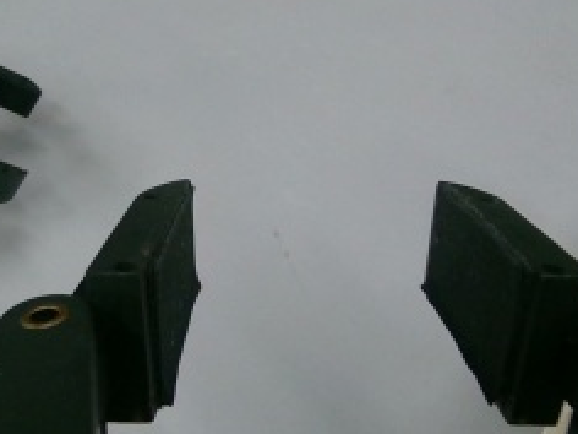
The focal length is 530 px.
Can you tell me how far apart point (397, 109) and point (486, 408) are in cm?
17.6

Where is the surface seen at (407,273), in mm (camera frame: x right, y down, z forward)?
(54, 25, 246)

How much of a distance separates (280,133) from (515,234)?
238 millimetres

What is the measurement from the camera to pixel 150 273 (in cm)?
7.4

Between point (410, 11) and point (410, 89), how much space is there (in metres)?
0.09

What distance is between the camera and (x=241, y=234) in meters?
0.27

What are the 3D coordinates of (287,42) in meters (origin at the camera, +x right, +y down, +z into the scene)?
(-0.001, -0.122, 0.370)

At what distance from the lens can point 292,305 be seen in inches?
9.42

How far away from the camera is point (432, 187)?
0.28 m

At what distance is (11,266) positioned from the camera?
26.3 cm

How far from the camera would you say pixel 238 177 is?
29.1cm

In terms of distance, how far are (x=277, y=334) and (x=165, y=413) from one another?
0.06 m

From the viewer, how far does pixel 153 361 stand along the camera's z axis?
0.08 m

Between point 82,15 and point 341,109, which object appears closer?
point 341,109

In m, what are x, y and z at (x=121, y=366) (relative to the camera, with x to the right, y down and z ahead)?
(-0.024, 0.021, 0.074)

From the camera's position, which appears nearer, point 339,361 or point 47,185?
point 339,361

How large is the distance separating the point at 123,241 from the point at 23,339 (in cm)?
2.1

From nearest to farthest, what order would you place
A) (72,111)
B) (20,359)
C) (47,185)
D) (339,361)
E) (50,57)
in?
(20,359) < (339,361) < (47,185) < (72,111) < (50,57)

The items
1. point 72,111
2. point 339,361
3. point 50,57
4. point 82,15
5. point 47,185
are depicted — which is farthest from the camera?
point 82,15

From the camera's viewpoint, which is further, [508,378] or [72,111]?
[72,111]

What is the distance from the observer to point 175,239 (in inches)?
3.36

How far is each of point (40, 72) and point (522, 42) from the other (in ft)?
1.09

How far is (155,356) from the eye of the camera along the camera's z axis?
0.249ft
